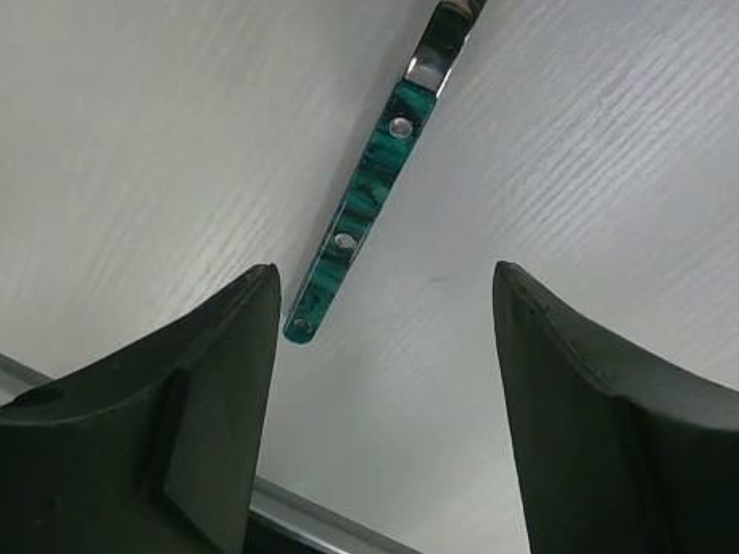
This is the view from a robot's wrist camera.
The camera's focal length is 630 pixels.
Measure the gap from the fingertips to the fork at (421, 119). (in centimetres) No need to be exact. 5
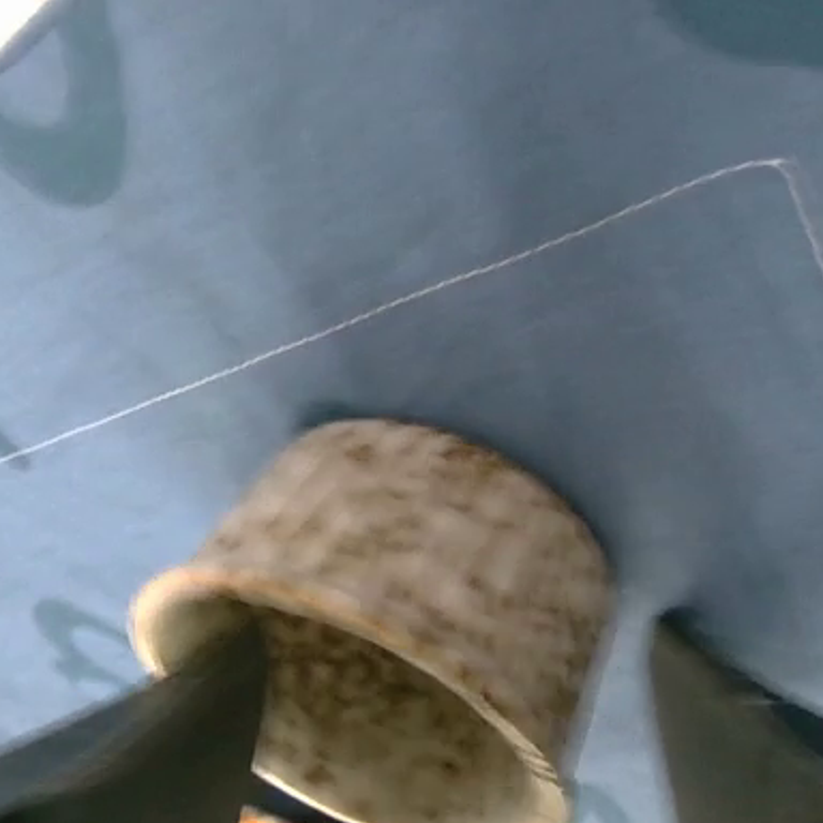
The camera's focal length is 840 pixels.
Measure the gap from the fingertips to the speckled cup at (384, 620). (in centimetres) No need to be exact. 5
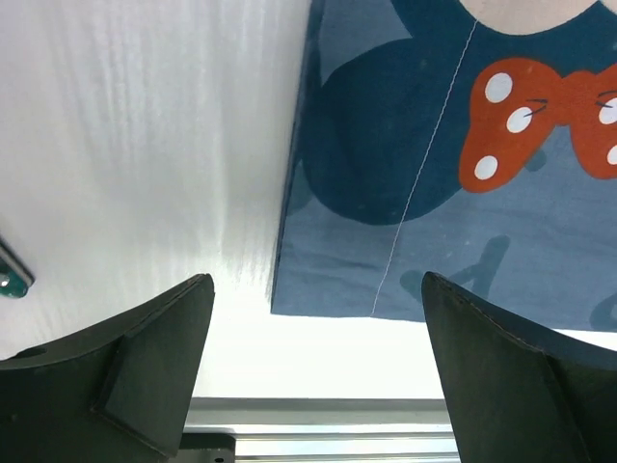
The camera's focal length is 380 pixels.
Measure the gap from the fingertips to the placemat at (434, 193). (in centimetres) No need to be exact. 6
